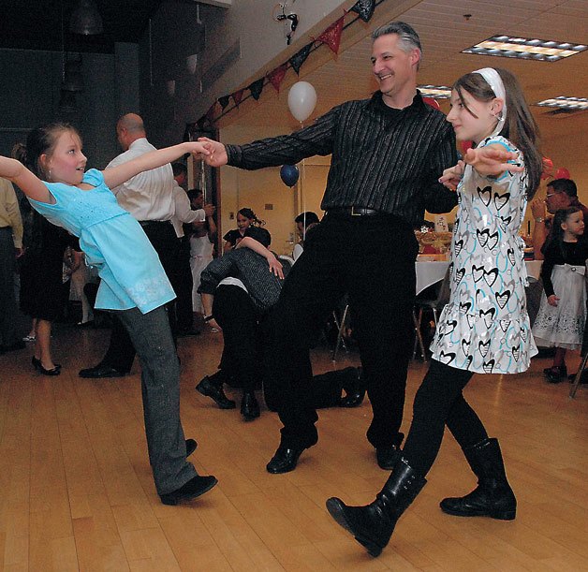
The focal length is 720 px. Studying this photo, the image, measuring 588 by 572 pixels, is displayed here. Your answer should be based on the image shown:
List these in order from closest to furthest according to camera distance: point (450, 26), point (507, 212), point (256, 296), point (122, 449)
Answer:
point (507, 212) → point (122, 449) → point (256, 296) → point (450, 26)

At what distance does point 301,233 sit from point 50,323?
3077mm

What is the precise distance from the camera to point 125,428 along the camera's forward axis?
3322 millimetres

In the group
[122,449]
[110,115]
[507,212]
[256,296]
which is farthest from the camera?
[110,115]

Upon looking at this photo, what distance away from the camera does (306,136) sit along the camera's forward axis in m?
2.57

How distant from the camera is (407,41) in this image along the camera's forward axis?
2.47 metres

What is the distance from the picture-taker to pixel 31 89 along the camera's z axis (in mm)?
13883

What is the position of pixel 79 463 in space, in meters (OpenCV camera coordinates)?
(-0.83, 0.69, 2.80)

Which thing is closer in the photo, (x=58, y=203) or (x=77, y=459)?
(x=58, y=203)

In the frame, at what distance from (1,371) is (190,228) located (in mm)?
3040

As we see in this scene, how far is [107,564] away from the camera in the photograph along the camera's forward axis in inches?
73.5

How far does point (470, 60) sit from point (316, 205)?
5012 millimetres

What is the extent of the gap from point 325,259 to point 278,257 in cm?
137

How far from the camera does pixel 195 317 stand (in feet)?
29.5

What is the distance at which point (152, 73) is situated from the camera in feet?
43.4

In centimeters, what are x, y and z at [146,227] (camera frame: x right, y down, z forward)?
(-91, -36, 444)

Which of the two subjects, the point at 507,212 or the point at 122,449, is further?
the point at 122,449

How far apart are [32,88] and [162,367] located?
13134 millimetres

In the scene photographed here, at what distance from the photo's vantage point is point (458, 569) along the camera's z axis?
5.96 ft

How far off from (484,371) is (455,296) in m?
0.22

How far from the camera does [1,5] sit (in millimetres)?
11484

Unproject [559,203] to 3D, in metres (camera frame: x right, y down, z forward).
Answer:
(1.80, -0.56, 4.88)

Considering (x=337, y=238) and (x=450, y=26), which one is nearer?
(x=337, y=238)
